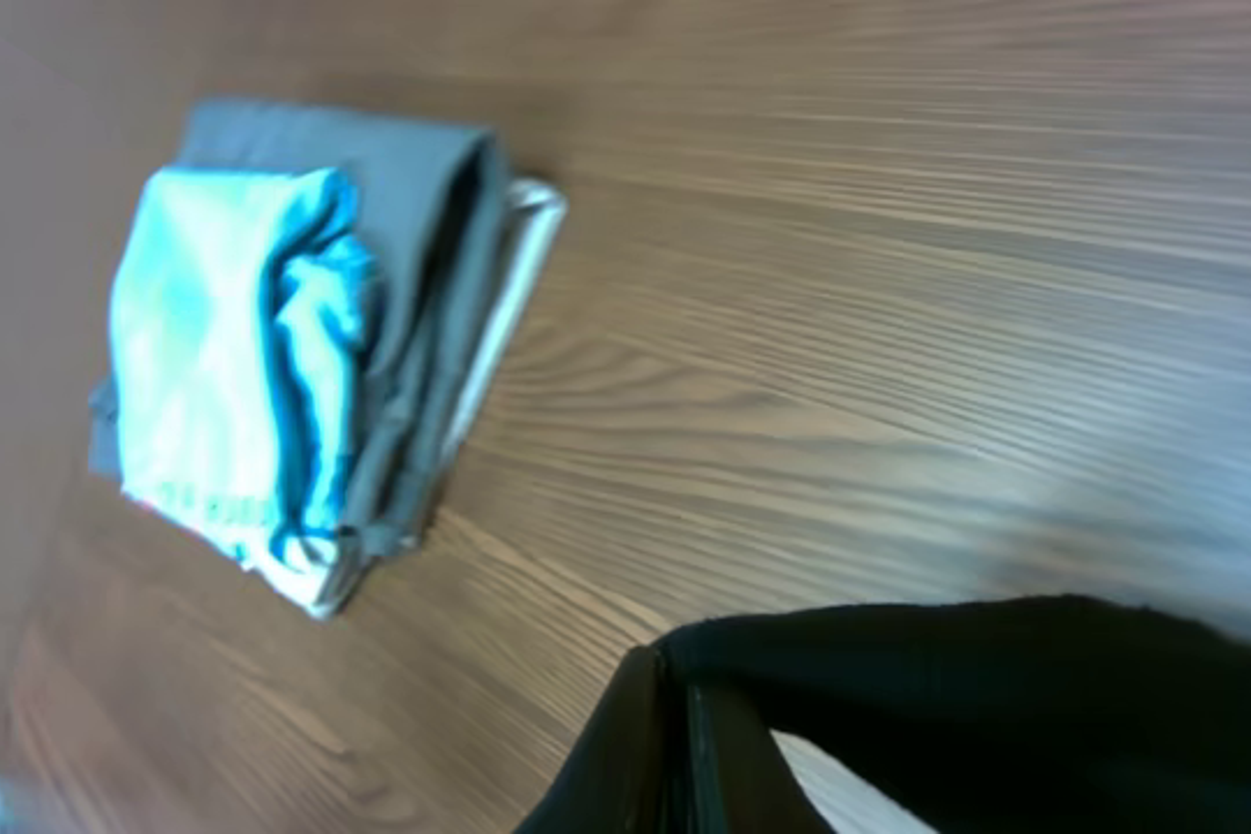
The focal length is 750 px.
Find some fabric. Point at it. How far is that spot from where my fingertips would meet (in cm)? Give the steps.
Where the fingertips would meet: pixel (672, 690), depth: about 9.5 cm
Fabric: pixel (235, 313), depth: about 39.2 cm
Ahead = object depth - fingertip depth = 39.2 - 9.5 = 29.7 cm
Right of the fingertips: about -23.0 cm
Down from the fingertips: about -8.7 cm
Distance = sqrt(ahead^2 + right^2 + down^2) = sqrt(29.7^2 + (-23.0)^2 + (-8.7)^2) = 38.6 cm
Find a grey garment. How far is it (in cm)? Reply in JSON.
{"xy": [432, 172], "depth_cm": 38.2}
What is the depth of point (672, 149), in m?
0.403
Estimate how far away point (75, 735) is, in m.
0.627
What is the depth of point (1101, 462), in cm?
27.9
